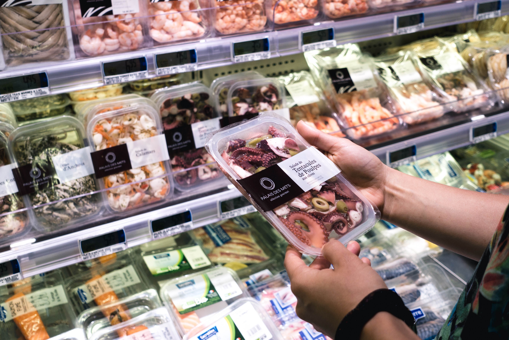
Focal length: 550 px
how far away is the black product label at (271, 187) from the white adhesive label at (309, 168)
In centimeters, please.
6.6 cm.
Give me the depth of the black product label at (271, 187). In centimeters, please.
63.9 cm.
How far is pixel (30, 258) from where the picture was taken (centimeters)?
68.3 cm.
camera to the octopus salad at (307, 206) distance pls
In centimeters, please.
64.2 cm.
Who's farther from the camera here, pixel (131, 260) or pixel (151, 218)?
Pixel (131, 260).
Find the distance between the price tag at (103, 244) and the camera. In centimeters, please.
72.1 cm.
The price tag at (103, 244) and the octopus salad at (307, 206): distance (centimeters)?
27.9 cm.
